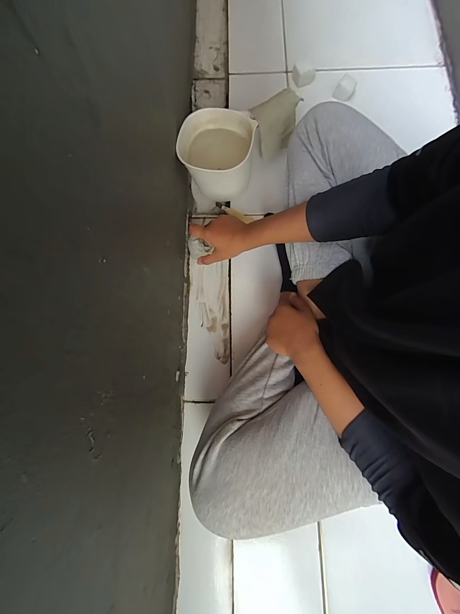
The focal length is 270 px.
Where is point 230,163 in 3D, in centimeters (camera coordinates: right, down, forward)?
(0.2, -31.1, 58.3)

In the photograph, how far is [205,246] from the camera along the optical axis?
0.502 meters

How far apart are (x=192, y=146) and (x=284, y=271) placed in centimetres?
32.6

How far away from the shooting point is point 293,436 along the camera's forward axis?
351 mm

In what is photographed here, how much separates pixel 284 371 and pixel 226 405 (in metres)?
0.104

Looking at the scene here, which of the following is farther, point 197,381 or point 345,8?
point 345,8

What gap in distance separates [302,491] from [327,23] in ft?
4.164

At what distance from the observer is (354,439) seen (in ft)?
1.078

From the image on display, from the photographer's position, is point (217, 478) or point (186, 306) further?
point (186, 306)

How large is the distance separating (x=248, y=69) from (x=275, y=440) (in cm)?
83.4

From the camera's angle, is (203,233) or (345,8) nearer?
(203,233)

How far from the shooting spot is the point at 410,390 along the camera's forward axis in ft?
0.711

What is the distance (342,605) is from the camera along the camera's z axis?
0.463 m

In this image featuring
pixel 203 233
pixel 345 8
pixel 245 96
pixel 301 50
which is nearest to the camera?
pixel 203 233

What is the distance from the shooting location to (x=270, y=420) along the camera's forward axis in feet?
1.202

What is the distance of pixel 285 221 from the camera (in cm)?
43.0

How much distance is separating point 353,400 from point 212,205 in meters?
0.480

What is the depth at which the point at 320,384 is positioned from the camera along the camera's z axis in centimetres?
35.7

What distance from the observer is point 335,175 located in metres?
0.423

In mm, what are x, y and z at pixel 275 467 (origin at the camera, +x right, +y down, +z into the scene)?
(58, 203, 340)

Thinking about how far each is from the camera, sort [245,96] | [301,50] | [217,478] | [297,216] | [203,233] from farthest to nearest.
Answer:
[301,50], [245,96], [203,233], [297,216], [217,478]

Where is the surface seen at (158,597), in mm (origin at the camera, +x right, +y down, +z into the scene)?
(-102, 418, 386)

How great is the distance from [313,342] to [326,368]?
40 millimetres
